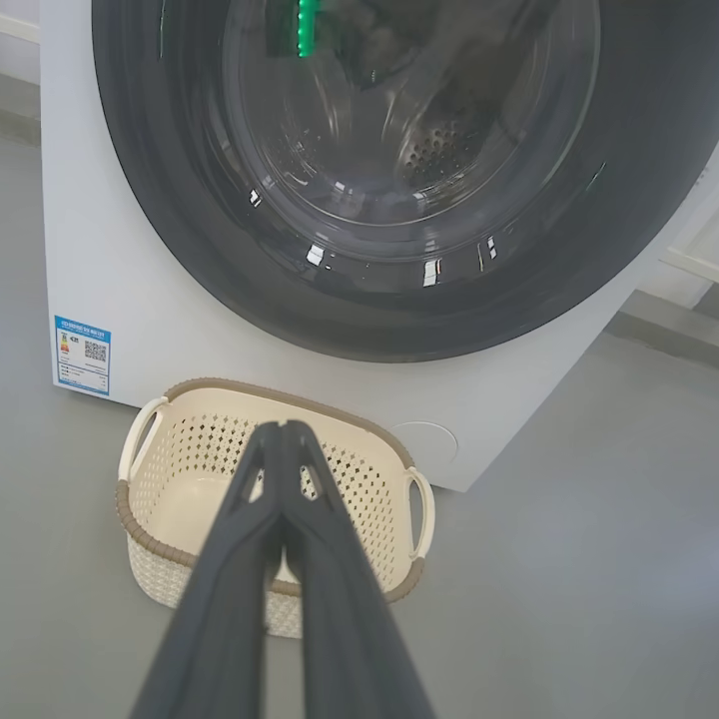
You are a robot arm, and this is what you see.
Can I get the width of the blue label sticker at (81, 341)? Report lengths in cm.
~6.5 centimeters

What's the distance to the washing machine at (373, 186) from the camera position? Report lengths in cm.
~45.7 centimeters

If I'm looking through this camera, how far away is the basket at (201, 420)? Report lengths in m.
~0.540 meters

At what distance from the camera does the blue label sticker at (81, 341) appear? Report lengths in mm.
~549 millimeters

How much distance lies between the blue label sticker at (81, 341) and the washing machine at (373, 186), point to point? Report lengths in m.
~0.360 meters

